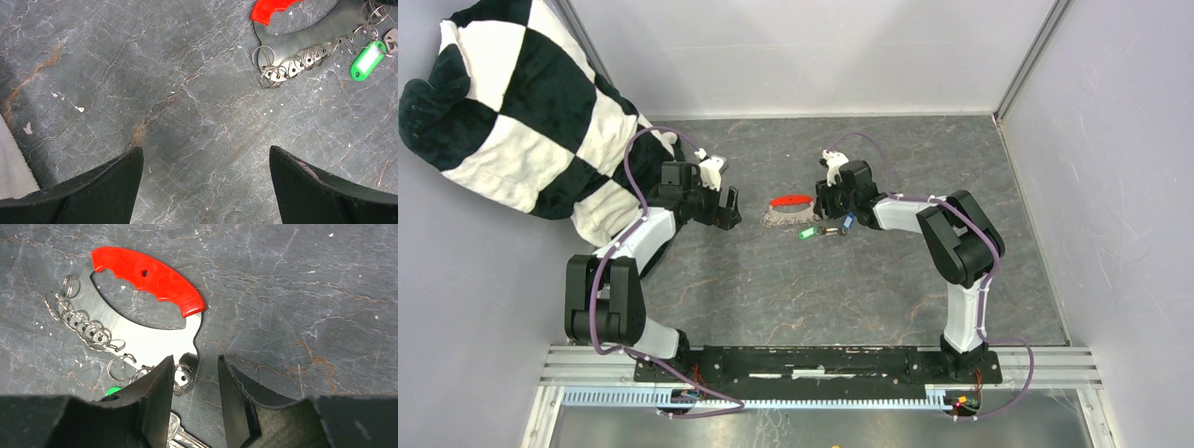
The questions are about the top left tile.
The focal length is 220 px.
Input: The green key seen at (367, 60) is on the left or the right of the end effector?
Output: Right.
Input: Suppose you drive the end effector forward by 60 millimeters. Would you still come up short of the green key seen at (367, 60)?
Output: Yes.
